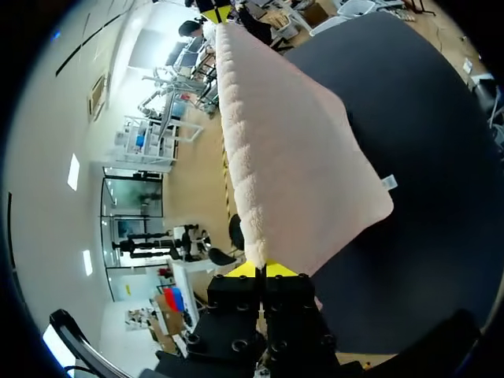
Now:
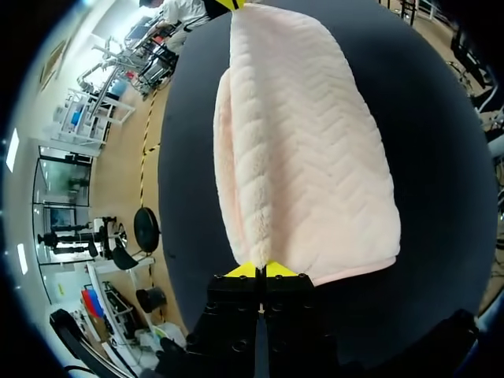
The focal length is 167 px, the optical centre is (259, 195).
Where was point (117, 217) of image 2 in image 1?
[199, 225]
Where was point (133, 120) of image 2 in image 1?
[204, 137]
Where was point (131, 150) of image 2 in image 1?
[208, 164]
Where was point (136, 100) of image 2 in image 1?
[202, 119]
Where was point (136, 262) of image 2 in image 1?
[234, 260]
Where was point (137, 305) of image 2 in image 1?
hidden
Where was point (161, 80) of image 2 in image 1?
hidden
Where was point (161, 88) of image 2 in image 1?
hidden
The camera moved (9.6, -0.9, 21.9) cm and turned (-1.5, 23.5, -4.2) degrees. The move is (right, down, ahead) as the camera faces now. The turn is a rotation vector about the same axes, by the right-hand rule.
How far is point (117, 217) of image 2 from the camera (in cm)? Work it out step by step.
In image 1: (199, 225)
Lens distortion: too large to triangulate
Estimated depth ≈ 178.3 cm
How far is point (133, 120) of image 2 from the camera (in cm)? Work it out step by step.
In image 1: (204, 137)
Lens distortion: too large to triangulate
Estimated depth ≈ 182.4 cm
